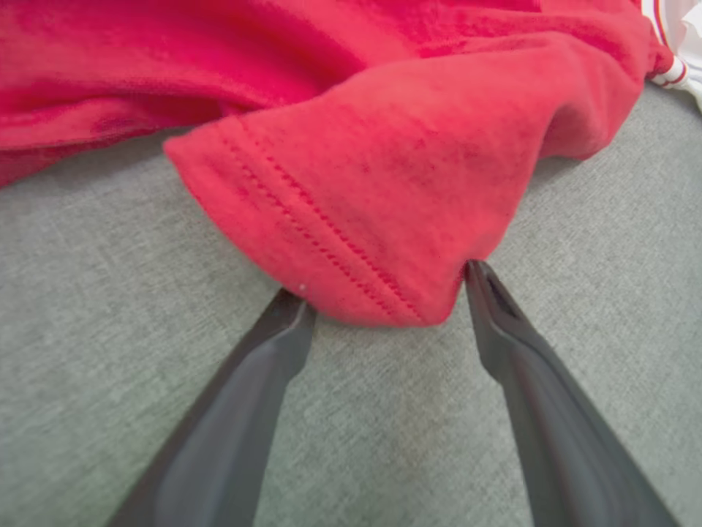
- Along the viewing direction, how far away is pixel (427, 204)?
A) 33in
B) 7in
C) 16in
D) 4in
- D
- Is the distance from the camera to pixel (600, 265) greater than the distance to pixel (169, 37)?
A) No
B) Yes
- B
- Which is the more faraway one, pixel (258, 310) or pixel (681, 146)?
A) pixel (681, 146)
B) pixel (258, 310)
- A
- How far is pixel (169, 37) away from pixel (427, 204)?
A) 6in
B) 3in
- B
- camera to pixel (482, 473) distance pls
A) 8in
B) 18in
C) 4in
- C
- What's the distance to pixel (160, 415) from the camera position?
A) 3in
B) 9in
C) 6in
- A
